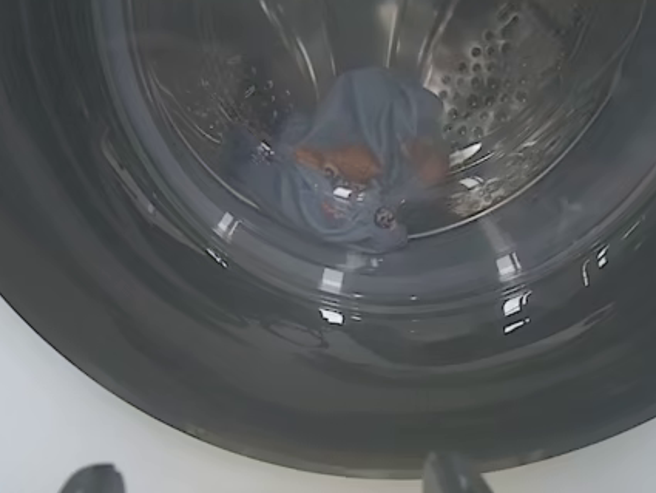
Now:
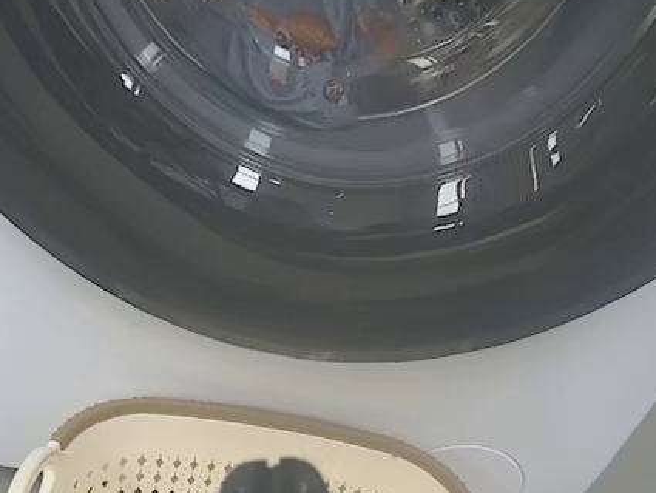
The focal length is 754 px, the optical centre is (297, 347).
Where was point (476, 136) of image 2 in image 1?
[530, 250]
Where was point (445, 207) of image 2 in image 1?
[511, 324]
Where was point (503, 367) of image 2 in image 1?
[578, 463]
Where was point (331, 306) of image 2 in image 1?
[401, 427]
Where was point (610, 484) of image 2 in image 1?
out of view
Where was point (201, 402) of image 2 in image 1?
out of view
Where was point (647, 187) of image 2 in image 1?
out of view
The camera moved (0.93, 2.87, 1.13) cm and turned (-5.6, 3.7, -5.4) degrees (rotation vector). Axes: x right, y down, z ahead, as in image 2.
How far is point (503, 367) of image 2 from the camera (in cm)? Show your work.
Match in image 1: (578, 463)
Lens distortion: small
Corrected for the turn = (578, 463) rotated by (5.6, -3.7, 5.4) degrees = (513, 410)
Disparity in y = 410 - 367 = 43 px
Pixels from centre = 410 - 347 = 63 px
Depth = (focal length × move down - pixels from centre × move ahead) / disparity = (754 × 2.87 - 63 × 1.13) / 43 = (2163.98 - 71.19) / 43 = 2092.79 / 43 = 48.7 cm
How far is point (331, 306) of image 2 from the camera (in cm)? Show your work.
Match in image 1: (401, 427)
Lens distortion: small
Corrected for the turn = (401, 427) rotated by (5.6, -3.7, 5.4) degrees = (347, 360)
Disparity in y = 360 - 306 = 54 px
Pixels from centre = 360 - 347 = 13 px
Depth = (focal length × move down - pixels from centre × move ahead) / disparity = (754 × 2.87 - 13 × 1.13) / 54 = (2163.98 - 14.69) / 54 = 2149.29 / 54 = 39.8 cm
